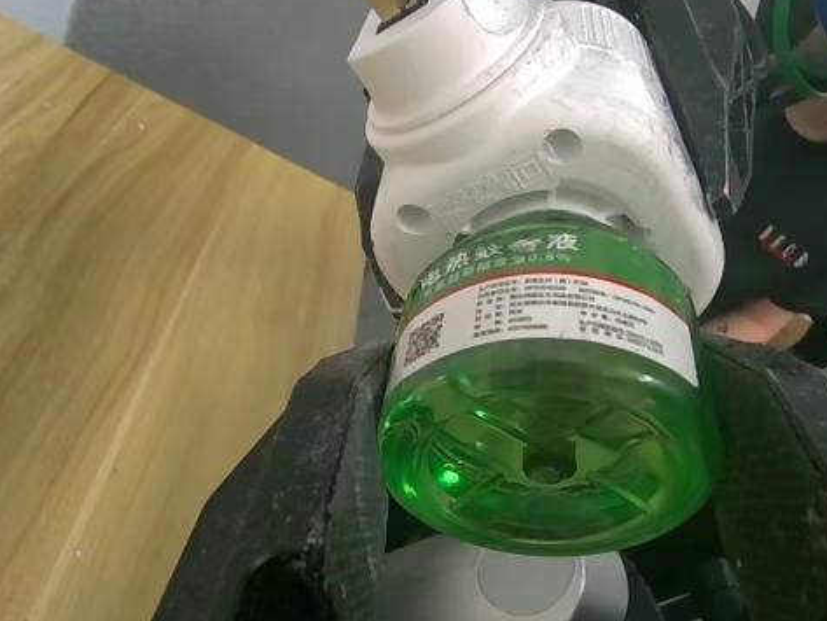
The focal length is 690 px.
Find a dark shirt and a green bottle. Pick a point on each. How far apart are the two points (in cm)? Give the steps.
Dark shirt: at (815, 214), depth ~ 87.8 cm
Green bottle: at (548, 424), depth ~ 8.1 cm
Gap in the image plane ~ 43.9 cm
Depth gap = 87.8 - 8.1 = 79.7 cm
Straight-line distance = sqrt(gap in the image plane**2 + depth gap**2) = sqrt(43.9**2 + 79.7**2) = 91.0 cm
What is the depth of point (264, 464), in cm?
6.7
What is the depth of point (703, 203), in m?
0.10
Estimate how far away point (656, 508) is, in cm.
8.8
